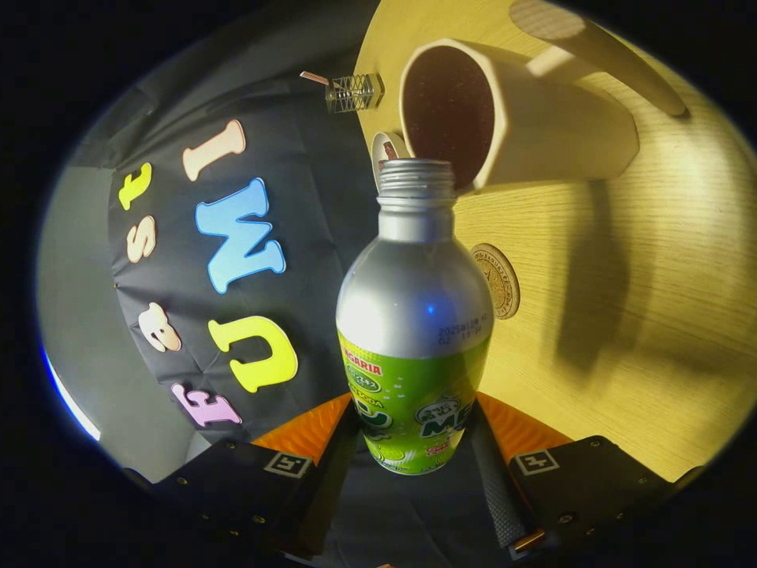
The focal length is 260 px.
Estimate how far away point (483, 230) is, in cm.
25.8
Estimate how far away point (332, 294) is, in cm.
74.4
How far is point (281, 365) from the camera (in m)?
0.751
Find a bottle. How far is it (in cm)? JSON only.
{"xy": [414, 316], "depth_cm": 7.8}
